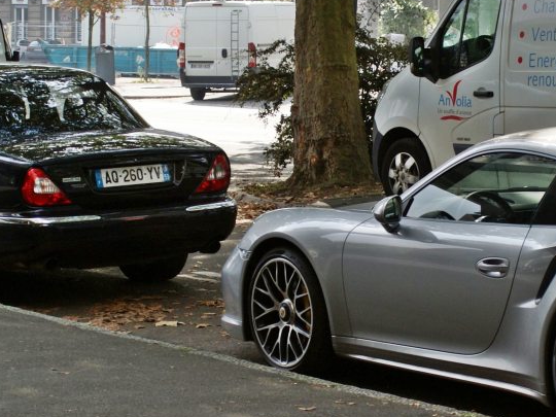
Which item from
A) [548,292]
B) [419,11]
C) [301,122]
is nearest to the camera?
[548,292]

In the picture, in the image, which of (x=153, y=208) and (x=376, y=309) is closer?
(x=376, y=309)

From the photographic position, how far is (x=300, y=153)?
17992mm

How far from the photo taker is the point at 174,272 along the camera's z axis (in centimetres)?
1241

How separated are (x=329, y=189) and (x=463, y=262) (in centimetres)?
982

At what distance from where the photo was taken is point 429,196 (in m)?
8.25

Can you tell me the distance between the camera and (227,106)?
148 ft

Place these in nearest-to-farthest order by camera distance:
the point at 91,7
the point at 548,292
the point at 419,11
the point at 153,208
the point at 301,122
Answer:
1. the point at 548,292
2. the point at 153,208
3. the point at 301,122
4. the point at 419,11
5. the point at 91,7

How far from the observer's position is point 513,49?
14.8 metres

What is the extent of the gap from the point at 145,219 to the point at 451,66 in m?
5.26

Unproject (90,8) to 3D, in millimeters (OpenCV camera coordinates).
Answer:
(-8277, -8817, 75446)

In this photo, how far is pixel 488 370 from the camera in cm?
761

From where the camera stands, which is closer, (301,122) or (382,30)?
(301,122)

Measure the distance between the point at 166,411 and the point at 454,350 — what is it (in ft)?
4.49

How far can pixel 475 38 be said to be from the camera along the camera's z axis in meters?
15.2

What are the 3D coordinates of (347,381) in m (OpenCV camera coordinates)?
(0.36, 0.90, 8.77)

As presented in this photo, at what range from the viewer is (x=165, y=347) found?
29.7ft

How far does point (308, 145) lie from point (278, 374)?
963 cm

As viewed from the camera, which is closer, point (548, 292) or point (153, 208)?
point (548, 292)

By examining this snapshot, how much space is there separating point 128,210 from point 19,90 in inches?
59.3

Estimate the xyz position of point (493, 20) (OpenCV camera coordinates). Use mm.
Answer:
(1913, -1673, 14960)

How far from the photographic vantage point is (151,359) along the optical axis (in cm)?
869

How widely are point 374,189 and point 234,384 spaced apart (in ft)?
31.2
